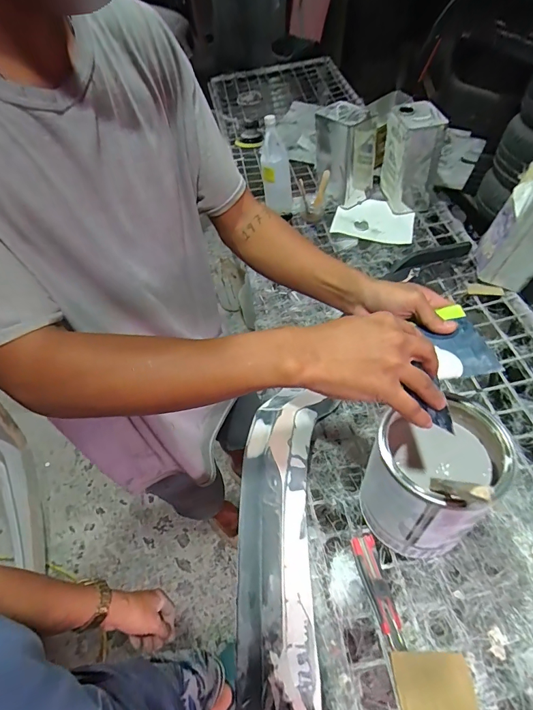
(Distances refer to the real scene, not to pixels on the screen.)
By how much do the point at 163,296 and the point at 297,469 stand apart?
1.135 ft

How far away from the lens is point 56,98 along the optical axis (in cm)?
37.4

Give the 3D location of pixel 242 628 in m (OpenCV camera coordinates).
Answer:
(-0.031, 0.356, 0.513)

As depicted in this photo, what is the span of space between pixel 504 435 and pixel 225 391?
0.38 m

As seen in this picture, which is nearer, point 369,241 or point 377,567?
point 377,567

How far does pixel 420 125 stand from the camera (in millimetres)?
1032

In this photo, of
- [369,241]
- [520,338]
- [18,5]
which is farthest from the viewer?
[369,241]

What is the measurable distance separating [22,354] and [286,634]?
45.4 centimetres

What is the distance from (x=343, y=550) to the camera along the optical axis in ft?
2.01

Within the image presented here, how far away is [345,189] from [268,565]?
1.08 metres

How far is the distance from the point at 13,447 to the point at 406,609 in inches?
45.97

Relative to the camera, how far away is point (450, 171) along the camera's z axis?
1.26 metres

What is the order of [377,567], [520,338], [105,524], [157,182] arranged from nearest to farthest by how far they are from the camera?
1. [157,182]
2. [377,567]
3. [520,338]
4. [105,524]

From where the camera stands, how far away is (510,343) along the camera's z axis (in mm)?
852

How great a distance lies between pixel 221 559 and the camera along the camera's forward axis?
1290 mm

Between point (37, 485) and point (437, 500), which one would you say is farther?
point (37, 485)

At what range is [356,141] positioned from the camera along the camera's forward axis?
1.13 m

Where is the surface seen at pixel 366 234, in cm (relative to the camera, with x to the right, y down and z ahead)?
(28.9, -35.0, 114.0)

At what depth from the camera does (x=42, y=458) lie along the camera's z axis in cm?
157.1

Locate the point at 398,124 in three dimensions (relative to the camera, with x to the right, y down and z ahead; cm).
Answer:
(36.1, -63.2, 107.9)

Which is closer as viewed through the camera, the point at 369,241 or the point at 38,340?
the point at 38,340

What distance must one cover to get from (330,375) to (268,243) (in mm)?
311

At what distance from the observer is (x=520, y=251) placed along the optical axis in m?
0.88
